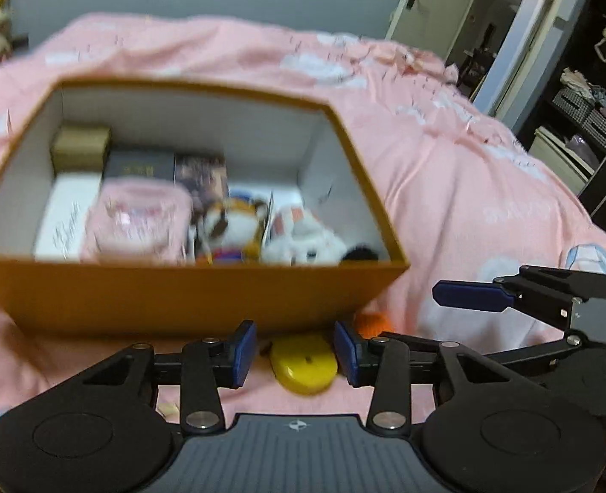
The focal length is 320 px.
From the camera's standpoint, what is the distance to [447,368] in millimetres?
79

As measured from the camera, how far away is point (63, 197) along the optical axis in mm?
242

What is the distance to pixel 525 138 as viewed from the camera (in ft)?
5.837

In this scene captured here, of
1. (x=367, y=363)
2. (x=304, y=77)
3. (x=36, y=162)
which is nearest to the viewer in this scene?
(x=367, y=363)

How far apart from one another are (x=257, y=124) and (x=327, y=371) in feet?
0.868

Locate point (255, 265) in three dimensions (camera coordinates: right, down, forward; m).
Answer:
(-0.026, 0.010, 0.175)

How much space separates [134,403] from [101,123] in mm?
324

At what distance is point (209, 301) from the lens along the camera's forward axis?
19.5 cm

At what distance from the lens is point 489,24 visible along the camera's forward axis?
3.318 m

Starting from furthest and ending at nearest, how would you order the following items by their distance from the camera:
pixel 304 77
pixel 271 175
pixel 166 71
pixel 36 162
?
pixel 304 77, pixel 166 71, pixel 271 175, pixel 36 162

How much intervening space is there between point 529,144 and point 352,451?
98.30 inches

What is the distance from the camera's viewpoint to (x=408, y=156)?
13.81 inches

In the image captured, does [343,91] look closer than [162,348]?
No

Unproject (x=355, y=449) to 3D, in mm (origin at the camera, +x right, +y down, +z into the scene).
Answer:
(10, 39, 52)

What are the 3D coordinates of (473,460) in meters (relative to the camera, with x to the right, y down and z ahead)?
(0.032, 0.039, 0.043)

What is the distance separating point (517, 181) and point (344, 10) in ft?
6.463

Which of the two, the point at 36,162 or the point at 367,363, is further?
the point at 36,162

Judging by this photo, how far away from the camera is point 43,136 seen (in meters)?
0.209

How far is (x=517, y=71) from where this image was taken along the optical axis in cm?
240.5

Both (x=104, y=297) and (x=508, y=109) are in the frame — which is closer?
(x=104, y=297)

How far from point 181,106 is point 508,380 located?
341 mm

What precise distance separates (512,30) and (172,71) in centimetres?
362.3

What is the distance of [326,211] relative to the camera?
338 mm
